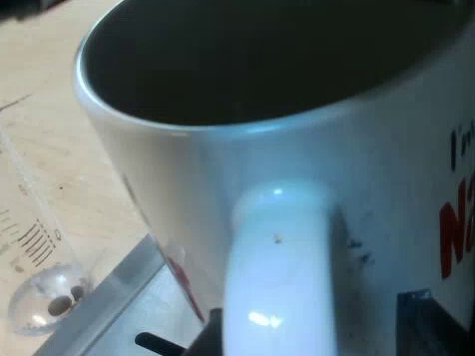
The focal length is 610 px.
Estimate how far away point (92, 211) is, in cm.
32.9
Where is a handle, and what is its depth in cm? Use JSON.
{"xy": [278, 321], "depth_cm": 8.2}
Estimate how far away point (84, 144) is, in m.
0.380
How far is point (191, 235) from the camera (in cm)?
11.9
